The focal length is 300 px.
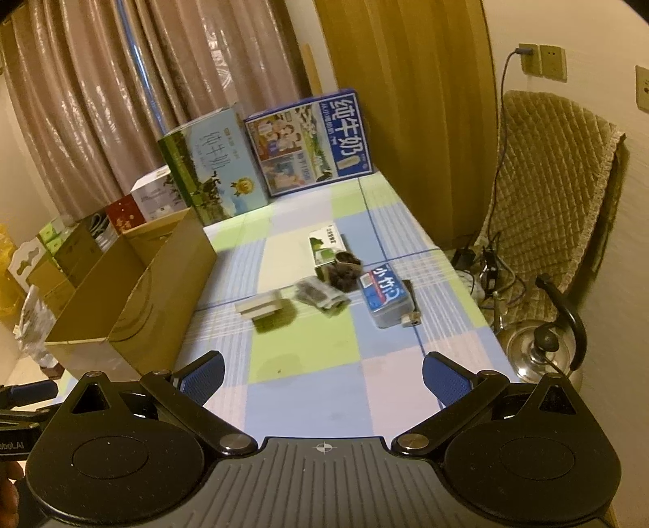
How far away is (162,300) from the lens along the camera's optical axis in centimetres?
42.5

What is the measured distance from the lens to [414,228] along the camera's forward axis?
0.534m

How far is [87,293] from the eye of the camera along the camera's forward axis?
46.3 centimetres

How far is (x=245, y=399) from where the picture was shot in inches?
13.87

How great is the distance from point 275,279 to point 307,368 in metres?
0.203

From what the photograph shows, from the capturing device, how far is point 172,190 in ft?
2.249

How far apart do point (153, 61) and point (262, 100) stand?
666 mm

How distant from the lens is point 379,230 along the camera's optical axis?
0.555m

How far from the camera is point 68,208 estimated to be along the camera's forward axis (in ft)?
4.922

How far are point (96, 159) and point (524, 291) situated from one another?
2.136 meters

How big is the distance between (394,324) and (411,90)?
2.259 feet

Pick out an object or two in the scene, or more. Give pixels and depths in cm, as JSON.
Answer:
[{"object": "blue label", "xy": [385, 298], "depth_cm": 37.4}, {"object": "dark foil packet", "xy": [321, 294], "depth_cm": 43.3}, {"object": "steel kettle", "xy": [540, 349], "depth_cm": 41.1}, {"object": "grey-white block", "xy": [260, 306], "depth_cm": 41.4}, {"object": "green carton", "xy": [327, 247], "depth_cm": 50.0}, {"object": "open cardboard box", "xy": [162, 292], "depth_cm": 42.8}]

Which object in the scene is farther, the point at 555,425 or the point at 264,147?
the point at 264,147

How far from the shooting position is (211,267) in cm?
60.3

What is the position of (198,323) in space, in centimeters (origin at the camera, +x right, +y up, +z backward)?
(-21.7, -7.3, -48.7)

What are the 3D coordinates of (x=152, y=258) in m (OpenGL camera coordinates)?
(-0.403, 0.054, -0.628)

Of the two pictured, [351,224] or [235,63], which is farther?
[235,63]

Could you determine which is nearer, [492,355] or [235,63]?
[492,355]
